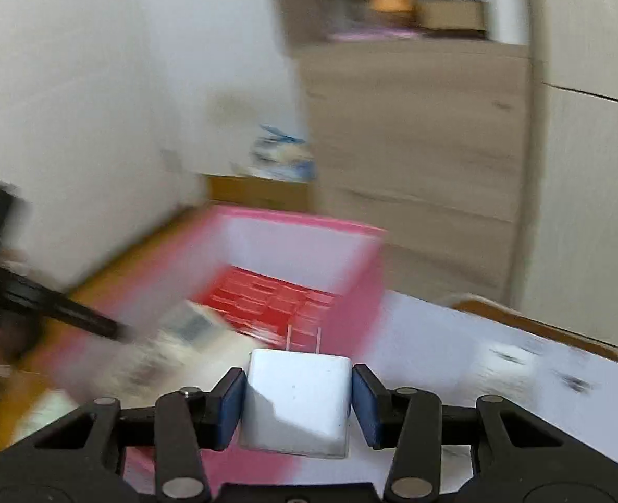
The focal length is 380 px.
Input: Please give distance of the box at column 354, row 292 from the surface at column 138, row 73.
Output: The distance from the box at column 354, row 292 to the surface at column 138, row 73 is 54.9 in.
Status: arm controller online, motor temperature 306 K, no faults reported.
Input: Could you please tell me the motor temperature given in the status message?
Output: The motor temperature is 306 K.
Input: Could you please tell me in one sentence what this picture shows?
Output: A black gripper with blue pads holds a white, block-shaped object with two thin prongs in front of an open pink box on a white table.
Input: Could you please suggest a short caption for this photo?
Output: A gripper holds a white pronged block beside an open pink box.
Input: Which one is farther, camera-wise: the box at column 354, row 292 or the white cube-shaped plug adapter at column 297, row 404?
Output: Between the box at column 354, row 292 and the white cube-shaped plug adapter at column 297, row 404, the one lying at greater depth is the box.
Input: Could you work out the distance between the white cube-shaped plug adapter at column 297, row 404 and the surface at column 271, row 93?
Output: Measured in 3D, the distance from the white cube-shaped plug adapter at column 297, row 404 to the surface at column 271, row 93 is 50.0 in.
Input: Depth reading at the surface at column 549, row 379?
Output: The range from the camera to the surface at column 549, row 379 is 12.5 in.
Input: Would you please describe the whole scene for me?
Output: A black gripper with blue pads is holding a small white block with two thin prongs above a white table. Behind it is an open pink box with red and whitish items inside, and part of another dark device is visible at the left. The blurry background includes a white wall, a wood-grain panel and some items stacked on top of it.
